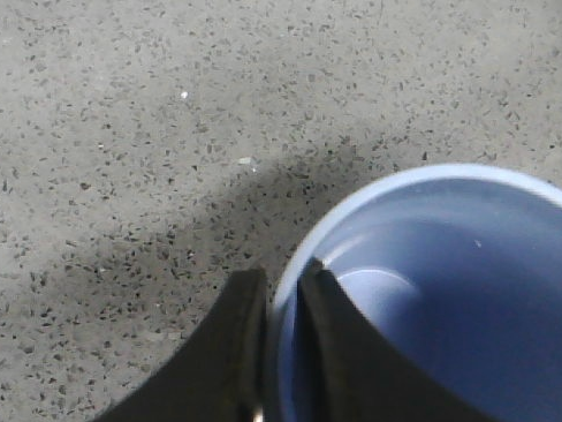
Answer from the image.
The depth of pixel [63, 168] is twenty-one centimetres.
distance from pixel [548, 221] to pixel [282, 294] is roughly seven centimetres
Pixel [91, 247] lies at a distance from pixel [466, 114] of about sixteen centimetres.
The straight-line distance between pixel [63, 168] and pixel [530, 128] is nineteen centimetres.
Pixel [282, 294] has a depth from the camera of eleven centimetres.
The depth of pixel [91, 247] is twenty-one centimetres.
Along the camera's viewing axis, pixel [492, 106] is twenty-four centimetres out.
